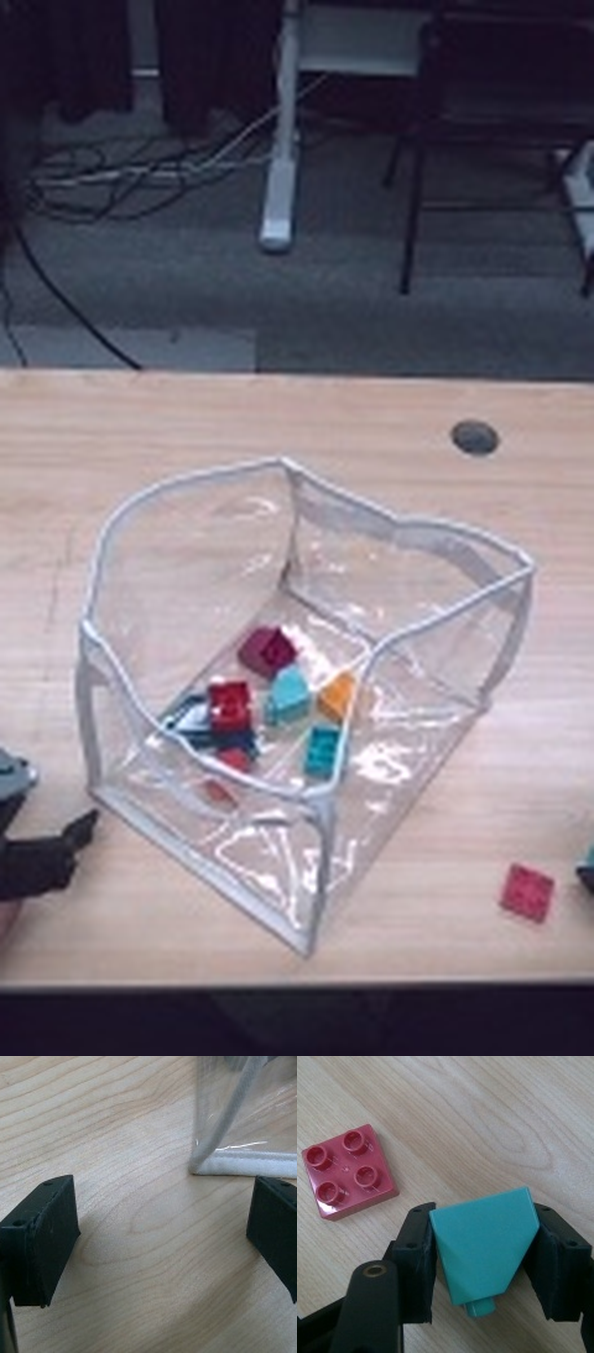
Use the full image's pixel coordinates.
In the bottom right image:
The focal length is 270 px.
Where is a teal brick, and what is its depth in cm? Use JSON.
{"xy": [482, 1242], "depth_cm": 7.8}
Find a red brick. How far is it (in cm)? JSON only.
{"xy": [348, 1170], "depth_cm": 10.9}
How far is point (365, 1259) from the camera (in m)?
0.112
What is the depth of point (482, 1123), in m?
0.121
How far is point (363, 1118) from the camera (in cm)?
12.4
